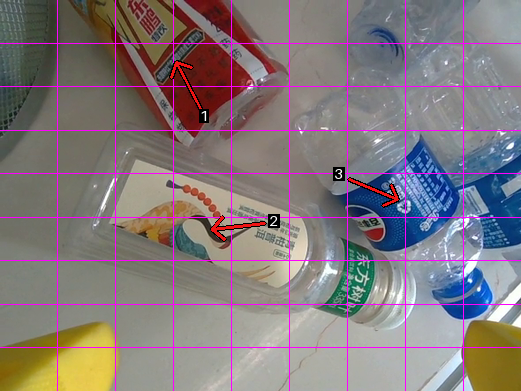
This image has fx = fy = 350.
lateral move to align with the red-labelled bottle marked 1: Left 4.5 cm.
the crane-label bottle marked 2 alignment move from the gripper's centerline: Left 3.0 cm, up 0.6 cm.
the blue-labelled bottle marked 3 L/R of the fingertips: Right.
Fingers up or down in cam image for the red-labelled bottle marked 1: Up.
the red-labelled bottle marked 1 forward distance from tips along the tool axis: 8.4 cm.
